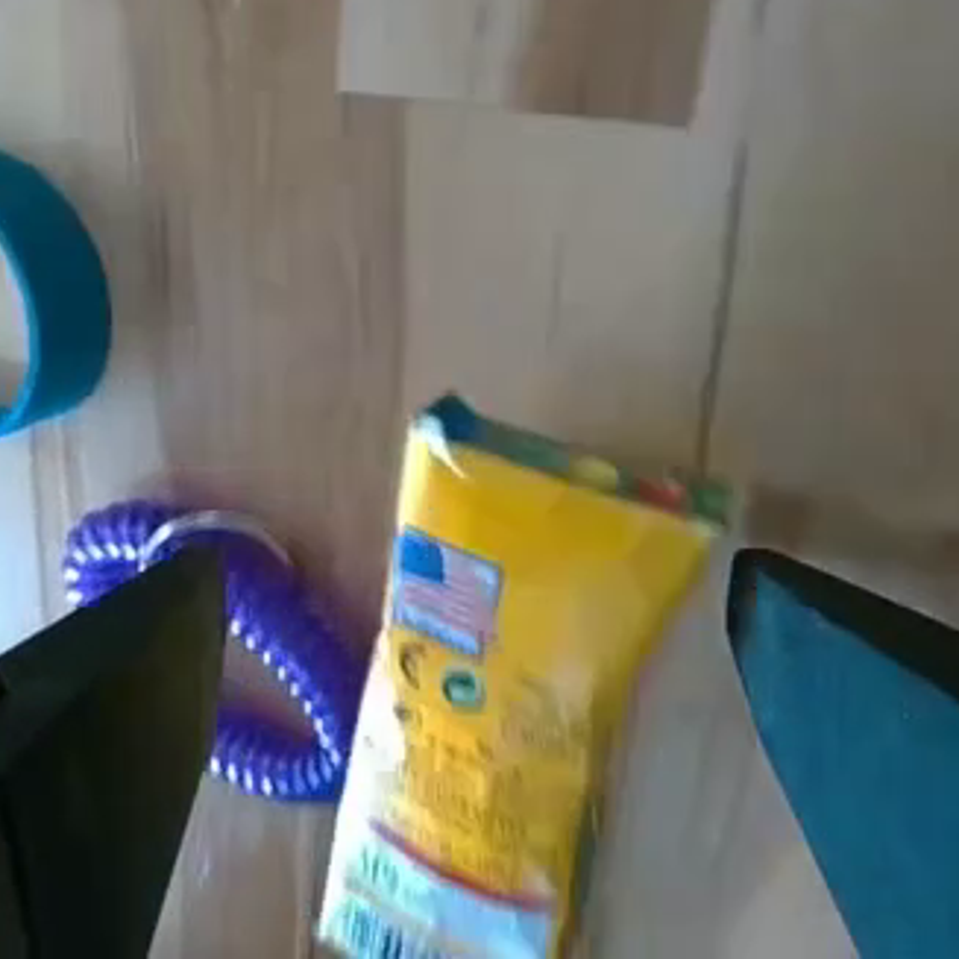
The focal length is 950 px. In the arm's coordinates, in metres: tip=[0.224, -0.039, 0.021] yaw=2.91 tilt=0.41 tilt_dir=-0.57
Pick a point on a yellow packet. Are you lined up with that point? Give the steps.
Yellow packet: at (514, 681)
Going straight down, the gripper lands at: (475, 604)
Offset right in the image ≈ 0.005 m
Offset up in the image ≈ -0.009 m
Image right, in the arm's axes = (cos(yaw), sin(yaw)) = (cos(2.91), sin(2.91)) = (-0.973, 0.230)
Image up, in the arm's axes = (-sin(yaw), cos(yaw)) = (-0.230, -0.973)
Move = offset right × image right + offset up × image up = 0.005 × (-0.973, 0.230) + (-0.009) × (-0.230, -0.973) = (-0.003, 0.010) m
Target = tip + move = (0.224, -0.039) + (-0.003, 0.010) = (0.221, -0.029) m
Distance to move = √((-0.003)² + 0.010²) = 0.010 m
Lined up (within 0.02 m)? 0.010 < 0.02, so yes
